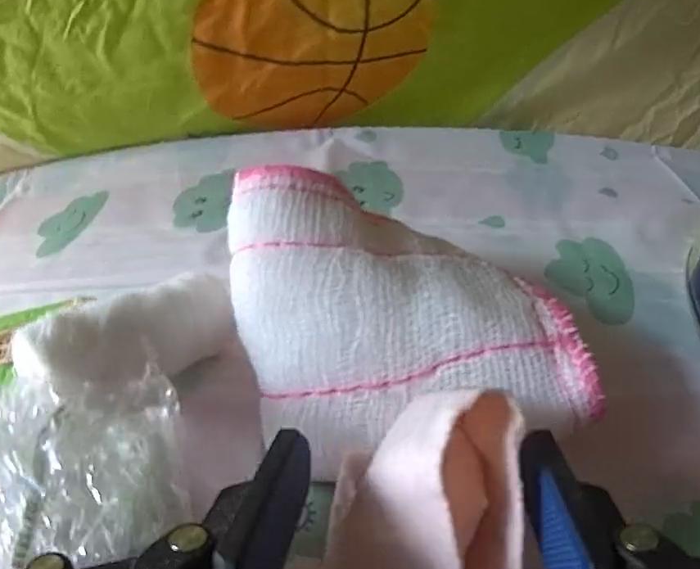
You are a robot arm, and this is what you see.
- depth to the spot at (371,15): 267 mm
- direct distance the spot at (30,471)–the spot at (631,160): 376 mm
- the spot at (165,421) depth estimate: 113 mm
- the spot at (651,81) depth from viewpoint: 308 mm
